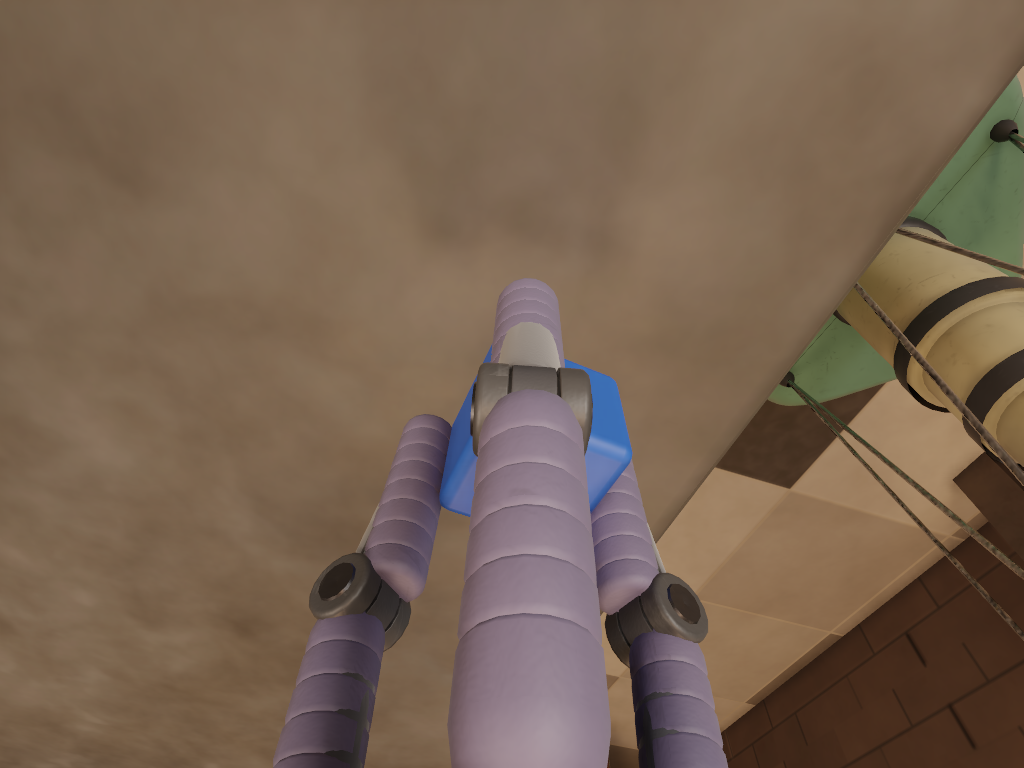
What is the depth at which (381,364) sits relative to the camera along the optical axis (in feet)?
0.65

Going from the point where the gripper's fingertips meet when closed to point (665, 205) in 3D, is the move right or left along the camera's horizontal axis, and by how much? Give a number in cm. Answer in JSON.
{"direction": "right", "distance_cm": 4.4}

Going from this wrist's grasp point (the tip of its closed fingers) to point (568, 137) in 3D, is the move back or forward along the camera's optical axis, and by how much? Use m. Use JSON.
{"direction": "forward", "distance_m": 0.021}

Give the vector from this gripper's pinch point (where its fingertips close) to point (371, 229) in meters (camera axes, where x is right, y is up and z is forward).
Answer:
(-0.045, 0.058, 0.038)

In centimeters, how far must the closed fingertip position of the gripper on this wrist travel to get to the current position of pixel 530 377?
5.6

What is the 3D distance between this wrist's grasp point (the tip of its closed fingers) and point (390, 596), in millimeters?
46

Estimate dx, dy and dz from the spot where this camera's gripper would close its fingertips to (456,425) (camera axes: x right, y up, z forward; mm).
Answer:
(-15, 0, 5)

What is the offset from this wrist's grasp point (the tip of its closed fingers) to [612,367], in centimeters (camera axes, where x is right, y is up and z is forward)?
(3.4, 1.6, 6.4)

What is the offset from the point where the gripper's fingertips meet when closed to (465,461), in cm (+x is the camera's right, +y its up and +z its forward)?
(-1.1, -0.6, -1.7)

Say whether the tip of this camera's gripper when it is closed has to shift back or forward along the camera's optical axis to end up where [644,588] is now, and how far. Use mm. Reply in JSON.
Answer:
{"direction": "back", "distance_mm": 24}

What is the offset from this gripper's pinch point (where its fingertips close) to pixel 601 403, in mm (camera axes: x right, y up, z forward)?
(18, 6, -9)

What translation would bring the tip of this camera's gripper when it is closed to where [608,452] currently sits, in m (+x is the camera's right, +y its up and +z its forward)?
(0.018, -0.003, -0.020)

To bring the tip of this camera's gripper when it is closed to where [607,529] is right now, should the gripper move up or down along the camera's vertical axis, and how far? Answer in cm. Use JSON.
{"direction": "down", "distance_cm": 2.1}

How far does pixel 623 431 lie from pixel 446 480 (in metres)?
0.04

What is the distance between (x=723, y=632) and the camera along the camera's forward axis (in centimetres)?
177.7

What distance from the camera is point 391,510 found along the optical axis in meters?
0.12

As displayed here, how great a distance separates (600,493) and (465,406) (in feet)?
0.13

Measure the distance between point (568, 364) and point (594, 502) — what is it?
0.03m

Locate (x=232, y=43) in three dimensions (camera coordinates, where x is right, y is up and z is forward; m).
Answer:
(-0.072, 0.088, 0.141)

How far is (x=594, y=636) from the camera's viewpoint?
0.05 metres
